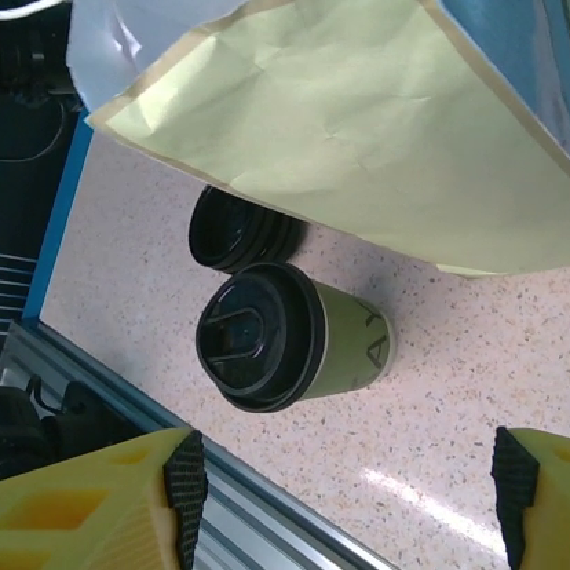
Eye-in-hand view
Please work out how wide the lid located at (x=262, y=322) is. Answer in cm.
~7.9 cm
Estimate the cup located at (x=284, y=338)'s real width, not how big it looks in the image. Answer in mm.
~80 mm
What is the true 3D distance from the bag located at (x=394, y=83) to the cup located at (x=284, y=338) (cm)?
~17.9 cm
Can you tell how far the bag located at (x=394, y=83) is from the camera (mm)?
~140 mm
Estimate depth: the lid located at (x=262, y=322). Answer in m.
~0.300 m
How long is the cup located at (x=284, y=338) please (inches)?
~4.8 in
